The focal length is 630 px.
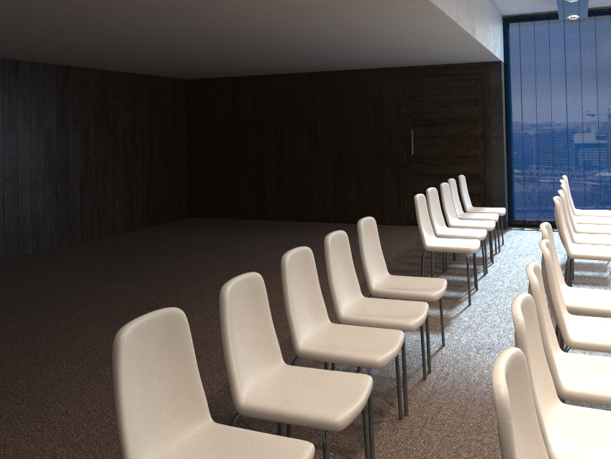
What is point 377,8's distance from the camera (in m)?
4.77

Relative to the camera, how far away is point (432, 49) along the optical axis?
7422mm

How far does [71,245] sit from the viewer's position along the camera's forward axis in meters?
8.84

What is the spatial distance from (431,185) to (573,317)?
6.25m

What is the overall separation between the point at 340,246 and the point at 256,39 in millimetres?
3298

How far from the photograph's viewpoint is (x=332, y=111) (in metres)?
10.0

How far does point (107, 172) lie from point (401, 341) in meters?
7.15

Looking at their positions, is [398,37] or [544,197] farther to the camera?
[544,197]

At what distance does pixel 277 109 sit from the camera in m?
10.4

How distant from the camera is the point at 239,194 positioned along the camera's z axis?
35.9ft

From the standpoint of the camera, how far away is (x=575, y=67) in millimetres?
8746

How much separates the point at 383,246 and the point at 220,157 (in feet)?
13.0

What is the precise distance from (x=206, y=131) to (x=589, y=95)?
6240 mm

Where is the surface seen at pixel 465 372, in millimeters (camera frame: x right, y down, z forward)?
(983, 859, 4090)

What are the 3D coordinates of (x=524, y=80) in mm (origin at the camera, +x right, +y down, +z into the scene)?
(3235, -2167, 9024)

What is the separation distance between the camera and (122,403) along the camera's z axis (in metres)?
2.05

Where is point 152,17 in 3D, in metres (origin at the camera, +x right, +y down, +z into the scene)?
(-1.26, -1.73, 5.00)

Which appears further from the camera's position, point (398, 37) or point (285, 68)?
point (285, 68)

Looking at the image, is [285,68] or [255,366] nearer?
[255,366]

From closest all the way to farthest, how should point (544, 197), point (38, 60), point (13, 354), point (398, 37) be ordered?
point (13, 354) < point (398, 37) < point (38, 60) < point (544, 197)

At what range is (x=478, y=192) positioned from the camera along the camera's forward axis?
938 cm

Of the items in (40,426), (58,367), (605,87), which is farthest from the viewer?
(605,87)

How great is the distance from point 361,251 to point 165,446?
2.21m
